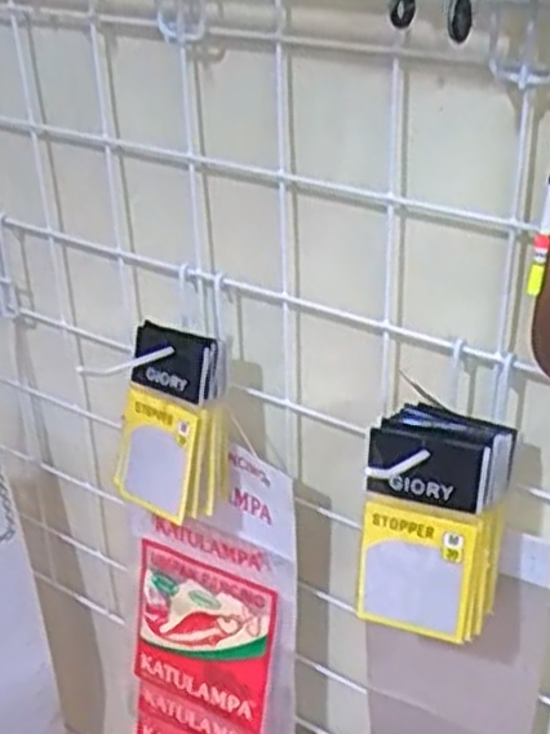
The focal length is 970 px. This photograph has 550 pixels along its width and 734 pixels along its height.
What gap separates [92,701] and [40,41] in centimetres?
54.3

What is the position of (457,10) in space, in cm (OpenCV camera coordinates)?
(6.2, -11.9, 33.9)

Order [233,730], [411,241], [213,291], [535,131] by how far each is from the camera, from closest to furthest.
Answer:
1. [535,131]
2. [411,241]
3. [213,291]
4. [233,730]

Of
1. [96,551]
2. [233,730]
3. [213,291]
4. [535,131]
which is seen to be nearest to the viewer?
[535,131]

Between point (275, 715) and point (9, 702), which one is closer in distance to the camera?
point (275, 715)

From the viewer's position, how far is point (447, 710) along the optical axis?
499 mm

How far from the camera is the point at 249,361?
0.541m

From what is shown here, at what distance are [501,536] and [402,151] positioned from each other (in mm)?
176

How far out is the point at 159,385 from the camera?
51.4 cm

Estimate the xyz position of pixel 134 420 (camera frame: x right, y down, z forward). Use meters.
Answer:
(-0.076, 0.030, 0.533)

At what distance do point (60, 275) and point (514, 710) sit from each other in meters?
0.376

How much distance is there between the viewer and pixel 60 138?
1.876ft

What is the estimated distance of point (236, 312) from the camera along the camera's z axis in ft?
1.741

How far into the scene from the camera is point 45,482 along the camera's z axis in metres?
0.715

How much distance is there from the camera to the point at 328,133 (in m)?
0.453

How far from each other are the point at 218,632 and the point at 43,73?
0.338 m

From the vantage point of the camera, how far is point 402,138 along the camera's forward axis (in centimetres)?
42.8

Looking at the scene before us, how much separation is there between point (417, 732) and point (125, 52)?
1.306 feet

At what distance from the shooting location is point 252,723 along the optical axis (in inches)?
22.41

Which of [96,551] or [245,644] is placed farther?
[96,551]

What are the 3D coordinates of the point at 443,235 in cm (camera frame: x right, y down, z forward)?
(7.4, -5.7, 43.2)

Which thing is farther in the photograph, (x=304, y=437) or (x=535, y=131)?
(x=304, y=437)

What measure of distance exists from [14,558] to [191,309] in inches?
9.91
